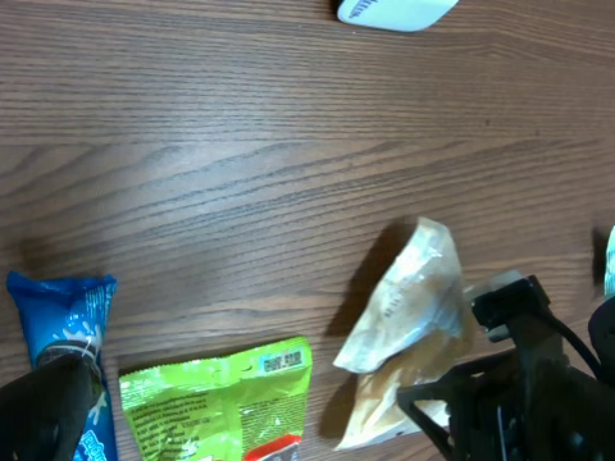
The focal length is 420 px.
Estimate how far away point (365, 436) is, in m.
0.350
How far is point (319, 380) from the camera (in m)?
0.351
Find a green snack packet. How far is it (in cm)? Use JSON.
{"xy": [214, 409], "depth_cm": 30.2}
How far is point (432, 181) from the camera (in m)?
0.380
